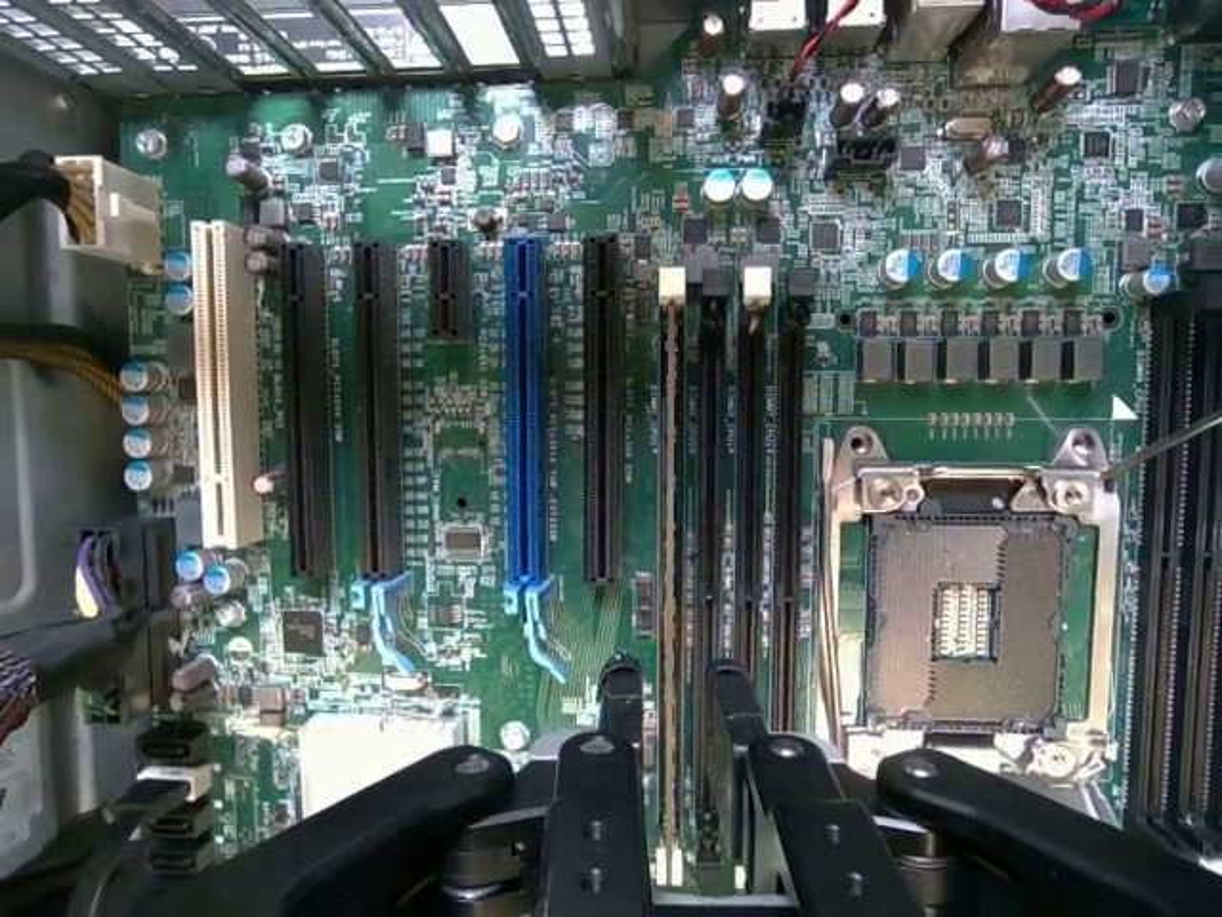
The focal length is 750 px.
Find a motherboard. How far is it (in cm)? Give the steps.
Pixel: (697, 362)
Endpoints: (128, 474), (1143, 438)
Size in the image = √((1143 − 128)² + (474 − 438)²) = 1016 px
Real size ≈ 27.2 cm
Distance from the camera = focal length × real size / size in the image = 750 × 27.2 / 1016 = 20.1 cm
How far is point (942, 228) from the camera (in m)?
0.19
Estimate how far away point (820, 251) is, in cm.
19.5
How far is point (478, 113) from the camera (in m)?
0.20
